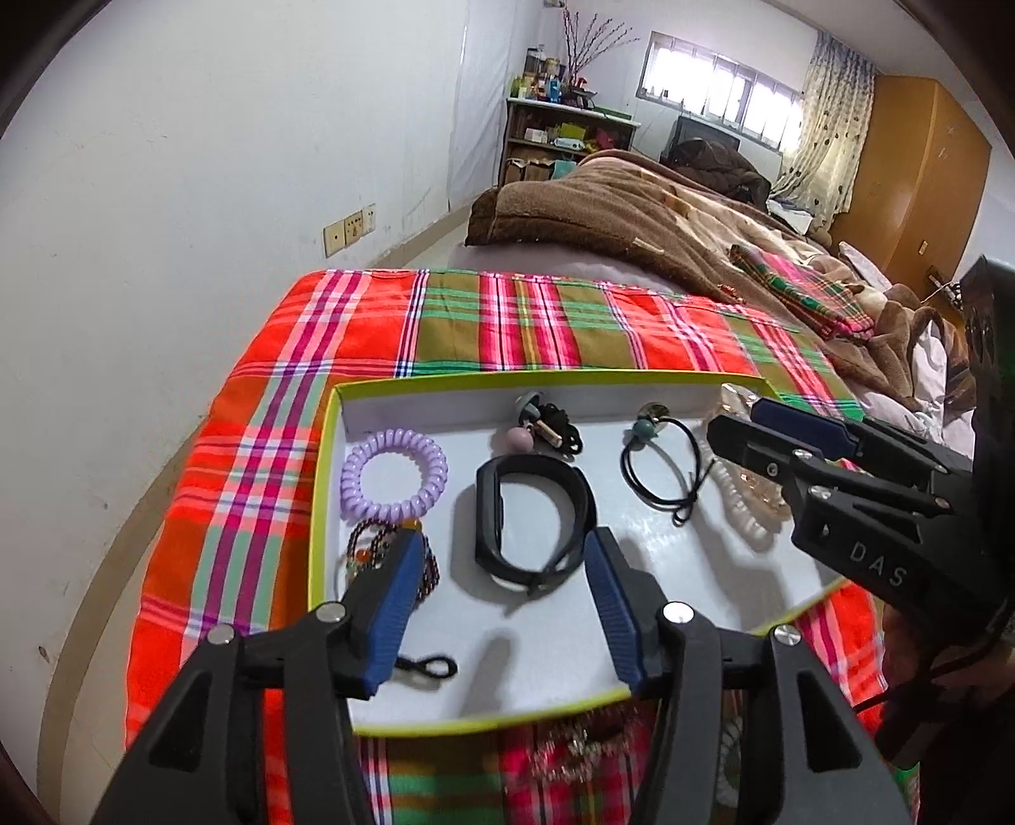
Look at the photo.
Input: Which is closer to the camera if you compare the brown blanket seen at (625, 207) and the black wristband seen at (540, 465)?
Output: The nearer one is the black wristband.
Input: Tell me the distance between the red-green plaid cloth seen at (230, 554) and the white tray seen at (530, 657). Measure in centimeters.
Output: Best guess: 13.9 centimeters.
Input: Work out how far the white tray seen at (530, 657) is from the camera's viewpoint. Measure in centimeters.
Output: It's roughly 13.5 centimeters from the lens.
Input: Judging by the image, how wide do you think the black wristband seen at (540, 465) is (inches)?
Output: That'd be about 2.0 inches.
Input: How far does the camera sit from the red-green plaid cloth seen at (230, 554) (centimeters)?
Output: Depth: 14.1 centimeters.
